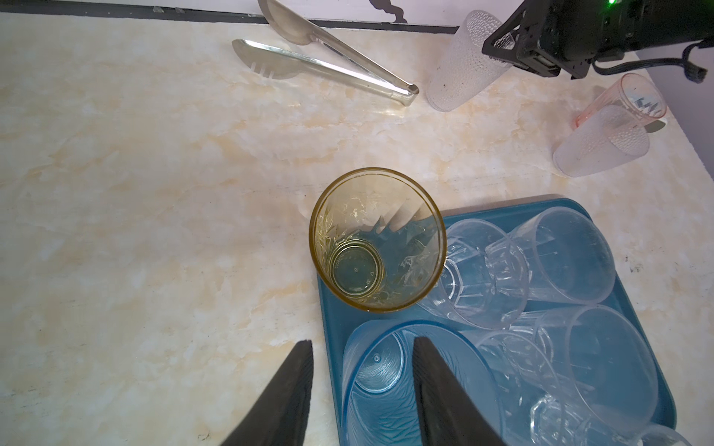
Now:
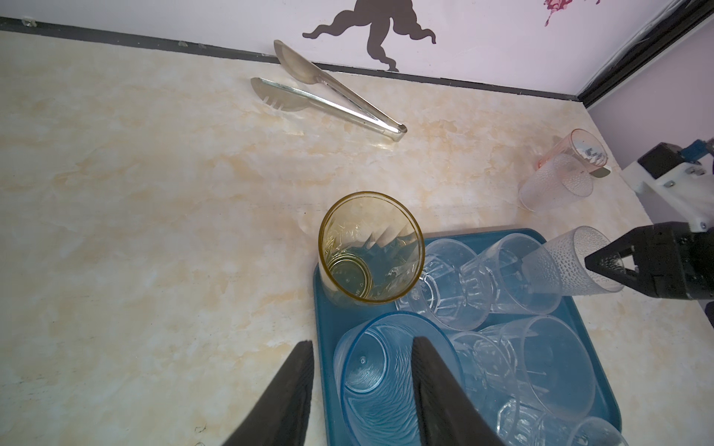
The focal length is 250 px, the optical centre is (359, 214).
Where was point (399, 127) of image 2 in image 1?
[410, 88]
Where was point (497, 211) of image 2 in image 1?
[527, 179]
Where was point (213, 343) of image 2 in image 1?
[212, 345]
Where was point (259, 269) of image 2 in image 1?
[257, 262]
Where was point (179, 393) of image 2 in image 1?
[179, 400]
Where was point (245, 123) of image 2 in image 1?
[233, 96]
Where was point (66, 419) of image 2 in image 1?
[61, 431]
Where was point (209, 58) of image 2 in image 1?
[188, 23]
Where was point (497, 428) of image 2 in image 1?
[530, 427]
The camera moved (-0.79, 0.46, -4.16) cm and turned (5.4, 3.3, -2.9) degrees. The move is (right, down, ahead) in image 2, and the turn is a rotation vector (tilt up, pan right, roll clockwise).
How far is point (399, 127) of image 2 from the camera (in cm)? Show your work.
In image 1: (410, 88)
Lens distortion: small, but non-square pixels can throw off triangulation
Depth by eye ≈ 40.7 cm
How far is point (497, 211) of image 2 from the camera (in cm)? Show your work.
In image 1: (527, 179)
Lens distortion: small
Corrected for the turn = (527, 179) rotated by (-5.4, -3.3, 2.9) degrees = (507, 211)
Disparity in x = 507 - 497 = 10 px
Pixels from centre = 507 - 359 = 148 px
Depth = (focal length × move right - pixels from centre × move ahead) / disparity = (250 × (-0.79) - 148 × (-4.16)) / 10 = (-197.5 - (-615.68)) / 10 = 418.18 / 10 = 41.8 cm
